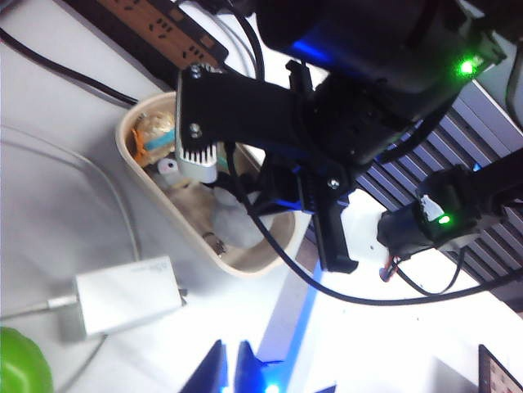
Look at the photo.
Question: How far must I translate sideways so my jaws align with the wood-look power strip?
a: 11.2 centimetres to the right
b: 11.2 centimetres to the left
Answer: b

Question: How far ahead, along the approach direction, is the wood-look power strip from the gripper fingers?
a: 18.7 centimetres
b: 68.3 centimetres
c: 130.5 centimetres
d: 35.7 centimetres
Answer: d

